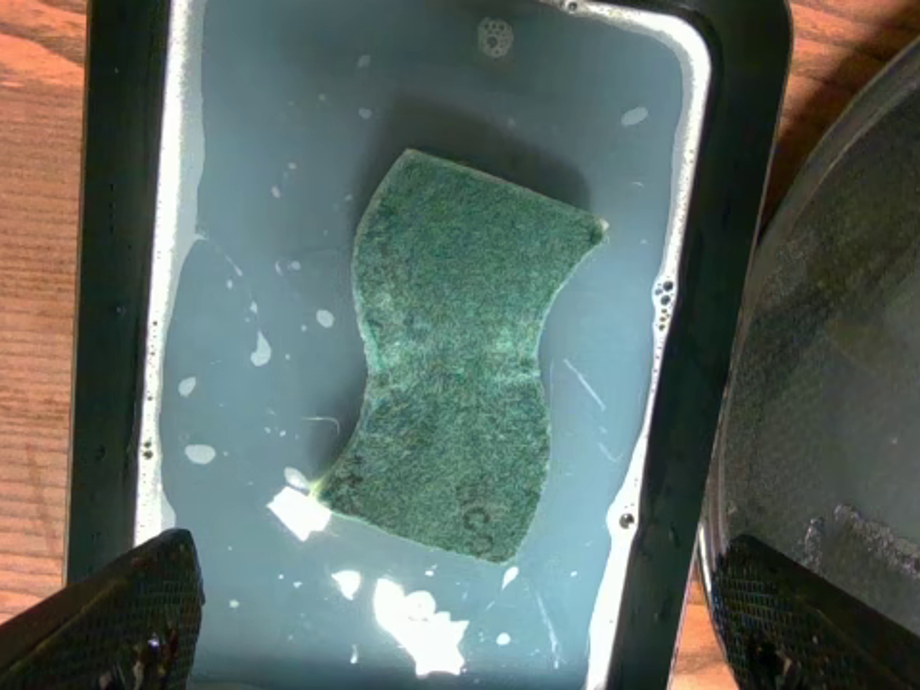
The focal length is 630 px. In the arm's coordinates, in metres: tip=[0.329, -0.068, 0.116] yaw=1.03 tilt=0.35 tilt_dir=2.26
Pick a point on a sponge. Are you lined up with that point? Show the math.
Sponge: at (455, 365)
Where the gripper would land: (416, 414)
Offset right in the picture ≈ 0.012 m
Offset up in the picture ≈ 0.015 m
Picture right, in the arm's axes = (cos(yaw), sin(yaw)) = (cos(1.03), sin(1.03)) = (0.515, 0.857)
Picture up, in the arm's axes = (-sin(yaw), cos(yaw)) = (-0.857, 0.515)
Move = offset right × picture right + offset up × picture up = 0.012 × (0.515, 0.857) + 0.015 × (-0.857, 0.515) = (-0.007, 0.018) m
Goal = tip + move = (0.329, -0.068) + (-0.007, 0.018) = (0.322, -0.050) m
Length of the move = √((-0.007)² + 0.018²) = 0.019 m
Lined up (within 0.02 m)? 0.019 < 0.02, so yes
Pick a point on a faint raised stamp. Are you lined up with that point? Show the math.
Faint raised stamp: at (874, 545)
Where the gripper would land: (416, 414)
Offset right in the picture ≈ 0.182 m
Offset up in the picture ≈ -0.062 m
Picture right, in the arm's axes = (cos(yaw), sin(yaw)) = (cos(1.03), sin(1.03)) = (0.515, 0.857)
Picture up, in the arm's axes = (-sin(yaw), cos(yaw)) = (-0.857, 0.515)
Move = offset right × picture right + offset up × picture up = 0.182 × (0.515, 0.857) + (-0.062) × (-0.857, 0.515) = (0.147, 0.124) m
Goal = tip + move = (0.329, -0.068) + (0.147, 0.124) = (0.476, 0.056) m
Length of the move = √(0.147² + 0.124²) = 0.192 m
Lined up (within 0.02 m)? 0.192 ≥ 0.02, so no
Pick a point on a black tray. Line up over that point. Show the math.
Black tray: at (738, 58)
Where the gripper would land: (416, 414)
Offset right in the picture ≈ 0.102 m
Offset up in the picture ≈ 0.112 m
Picture right, in the arm's axes = (cos(yaw), sin(yaw)) = (cos(1.03), sin(1.03)) = (0.515, 0.857)
Picture up, in the arm's axes = (-sin(yaw), cos(yaw)) = (-0.857, 0.515)
Move = offset right × picture right + offset up × picture up = 0.102 × (0.515, 0.857) + 0.112 × (-0.857, 0.515) = (-0.043, 0.145) m
Goal = tip + move = (0.329, -0.068) + (-0.043, 0.145) = (0.286, 0.077) m
Length of the move = √((-0.043)² + 0.145²) = 0.151 m
Lined up before the move (within 0.02 m)? 0.151 ≥ 0.02, so no
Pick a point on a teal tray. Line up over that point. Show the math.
Teal tray: at (119, 288)
Where the gripper would land: (416, 414)
Offset right in the picture ≈ -0.088 m
Offset up in the picture ≈ 0.038 m
Picture right, in the arm's axes = (cos(yaw), sin(yaw)) = (cos(1.03), sin(1.03)) = (0.515, 0.857)
Picture up, in the arm's axes = (-sin(yaw), cos(yaw)) = (-0.857, 0.515)
Move = offset right × picture right + offset up × picture up = -0.088 × (0.515, 0.857) + 0.038 × (-0.857, 0.515) = (-0.078, -0.056) m
Goal = tip + move = (0.329, -0.068) + (-0.078, -0.056) = (0.251, -0.124) m
Length of the move = √((-0.078)² + (-0.056)²) = 0.096 m
Lined up before the move (within 0.02 m)? 0.096 ≥ 0.02, so no
